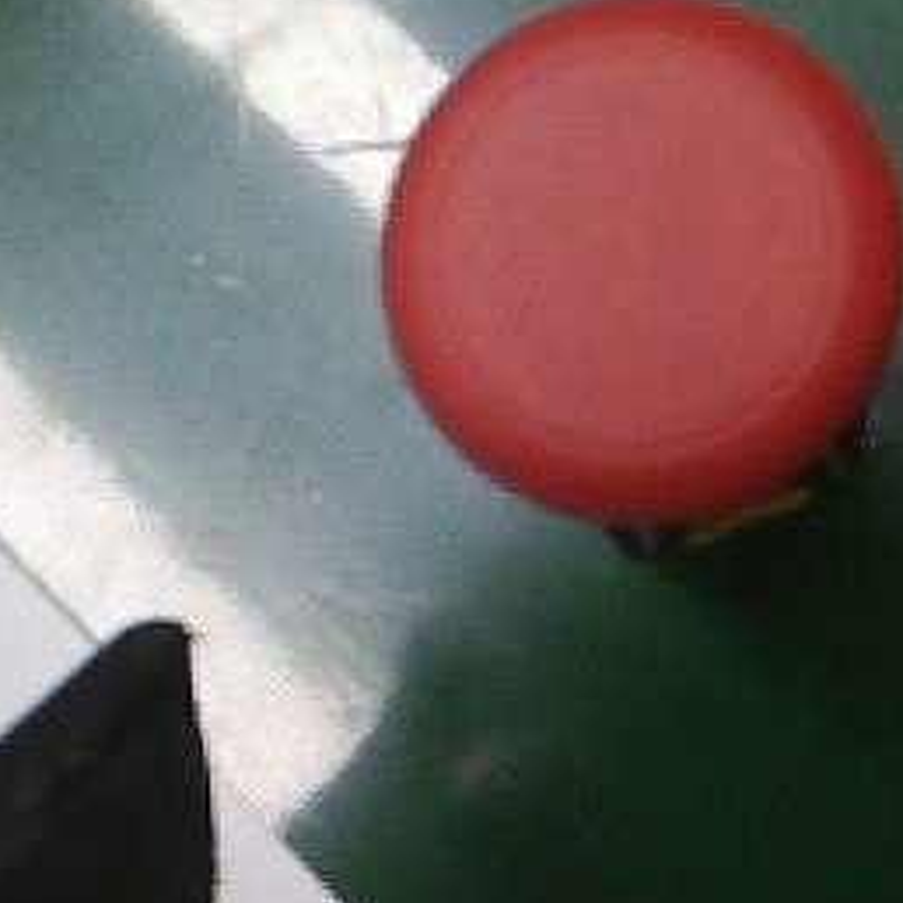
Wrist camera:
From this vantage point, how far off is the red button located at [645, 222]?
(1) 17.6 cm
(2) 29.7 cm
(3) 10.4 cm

3

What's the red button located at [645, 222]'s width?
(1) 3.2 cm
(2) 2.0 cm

1

